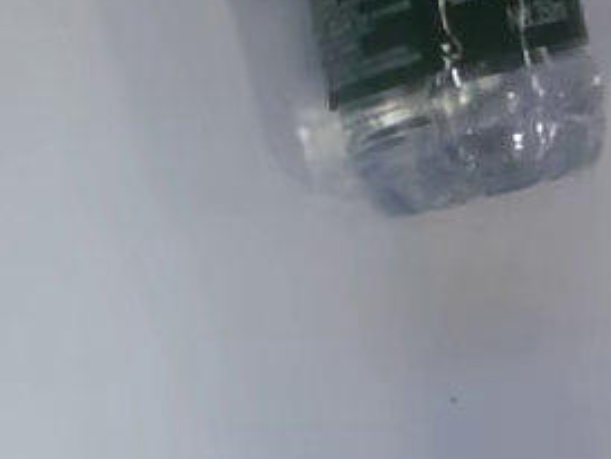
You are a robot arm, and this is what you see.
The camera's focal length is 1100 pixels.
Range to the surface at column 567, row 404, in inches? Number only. 12.1
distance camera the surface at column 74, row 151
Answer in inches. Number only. 11.6
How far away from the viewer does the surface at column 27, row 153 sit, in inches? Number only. 11.5
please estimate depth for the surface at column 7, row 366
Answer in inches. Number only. 11.6
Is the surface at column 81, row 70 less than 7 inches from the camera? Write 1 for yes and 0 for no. 0
